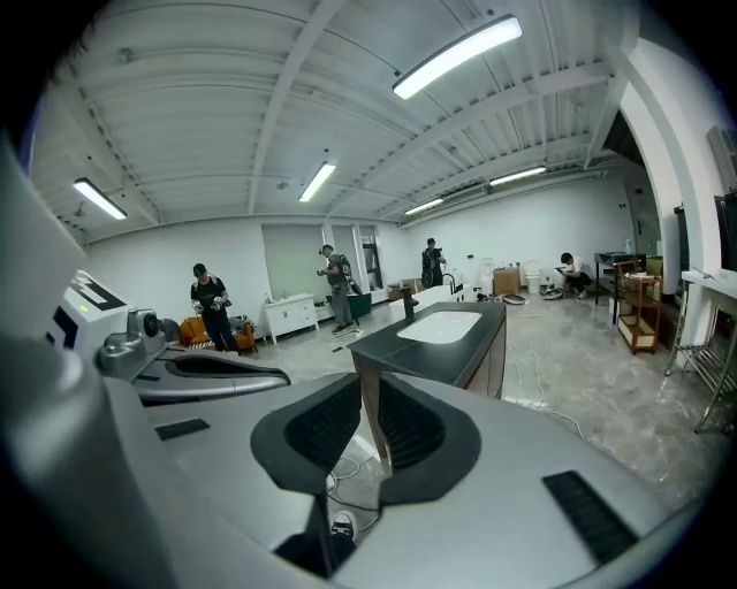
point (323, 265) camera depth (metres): 4.50
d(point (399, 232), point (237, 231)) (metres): 5.02
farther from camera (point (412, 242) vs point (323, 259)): point (412, 242)
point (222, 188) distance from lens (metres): 2.20
